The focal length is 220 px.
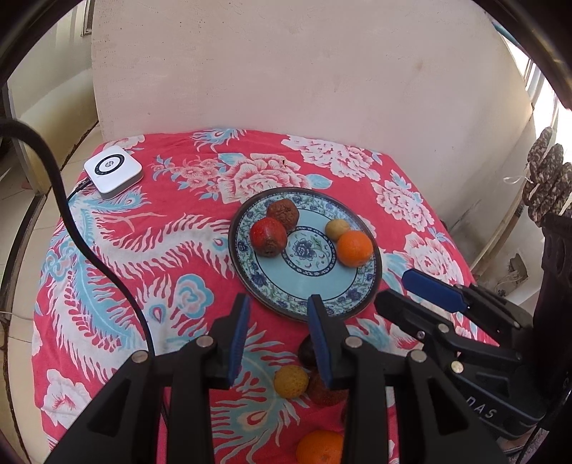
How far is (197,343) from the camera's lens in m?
0.075

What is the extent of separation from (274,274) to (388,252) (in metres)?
0.143

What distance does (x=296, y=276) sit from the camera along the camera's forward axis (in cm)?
18.5

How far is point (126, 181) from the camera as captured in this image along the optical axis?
0.630 ft

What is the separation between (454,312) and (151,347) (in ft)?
0.731

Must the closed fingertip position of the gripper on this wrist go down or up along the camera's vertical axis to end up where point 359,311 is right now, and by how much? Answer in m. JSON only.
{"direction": "down", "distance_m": 0.020}

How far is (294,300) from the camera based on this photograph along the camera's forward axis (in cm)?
17.0

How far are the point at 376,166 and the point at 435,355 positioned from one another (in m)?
0.362

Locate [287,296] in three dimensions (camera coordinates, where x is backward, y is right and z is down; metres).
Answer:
(-0.171, 0.009, 0.041)

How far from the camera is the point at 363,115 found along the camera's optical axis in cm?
32.6

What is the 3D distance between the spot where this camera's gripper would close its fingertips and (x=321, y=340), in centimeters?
5.3

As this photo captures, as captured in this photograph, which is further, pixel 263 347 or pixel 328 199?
pixel 328 199

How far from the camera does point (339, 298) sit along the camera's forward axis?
7.04 inches

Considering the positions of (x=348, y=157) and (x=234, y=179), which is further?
(x=348, y=157)

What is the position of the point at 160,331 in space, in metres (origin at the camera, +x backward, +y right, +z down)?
(-0.135, -0.084, 0.064)

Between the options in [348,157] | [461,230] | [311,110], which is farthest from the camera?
[461,230]

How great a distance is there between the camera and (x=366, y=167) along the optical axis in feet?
1.123

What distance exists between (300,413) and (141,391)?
0.396ft

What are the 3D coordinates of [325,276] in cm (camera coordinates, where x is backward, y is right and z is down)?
(-19.2, 4.4, 2.8)

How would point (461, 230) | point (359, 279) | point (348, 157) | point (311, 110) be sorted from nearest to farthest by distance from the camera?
point (359, 279), point (311, 110), point (348, 157), point (461, 230)

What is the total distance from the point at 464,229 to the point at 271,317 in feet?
3.794

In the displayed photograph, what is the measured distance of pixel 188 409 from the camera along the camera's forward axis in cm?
4.5

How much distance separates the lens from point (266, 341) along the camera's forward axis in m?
0.150

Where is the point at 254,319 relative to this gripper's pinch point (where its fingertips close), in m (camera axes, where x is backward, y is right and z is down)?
(-0.028, -0.016, 0.022)

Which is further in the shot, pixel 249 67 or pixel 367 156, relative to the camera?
pixel 367 156

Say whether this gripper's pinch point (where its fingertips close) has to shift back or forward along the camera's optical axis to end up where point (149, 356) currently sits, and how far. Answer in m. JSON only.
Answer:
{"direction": "back", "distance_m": 0.066}

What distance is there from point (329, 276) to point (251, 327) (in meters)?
0.084
